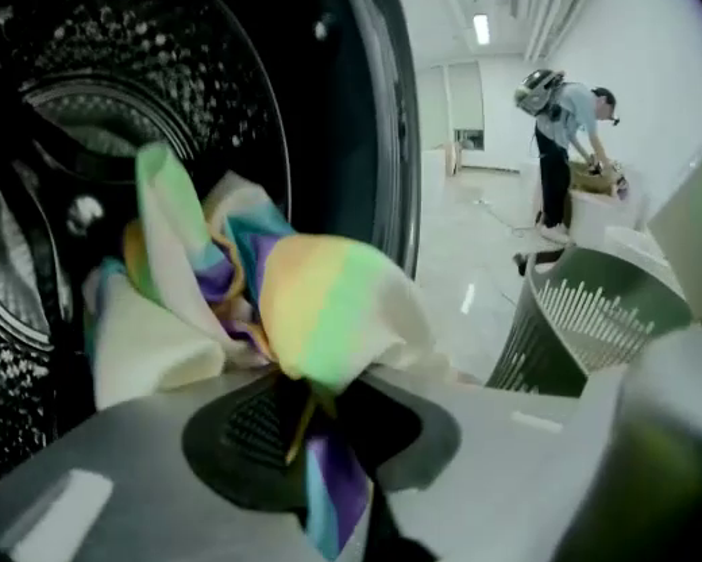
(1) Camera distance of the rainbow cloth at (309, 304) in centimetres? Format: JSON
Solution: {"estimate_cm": 9.7}
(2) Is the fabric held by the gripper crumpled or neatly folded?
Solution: The fabric is crumpled.
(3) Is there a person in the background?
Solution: Yes, there is.
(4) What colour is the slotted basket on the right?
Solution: Green
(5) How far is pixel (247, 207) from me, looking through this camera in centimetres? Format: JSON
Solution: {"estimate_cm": 12.0}
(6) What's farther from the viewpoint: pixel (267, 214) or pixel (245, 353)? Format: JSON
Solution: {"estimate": "pixel (267, 214)"}
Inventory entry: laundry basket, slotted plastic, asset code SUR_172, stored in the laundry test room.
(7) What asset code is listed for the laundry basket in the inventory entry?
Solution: The asset code listed for the laundry basket is SUR_172.
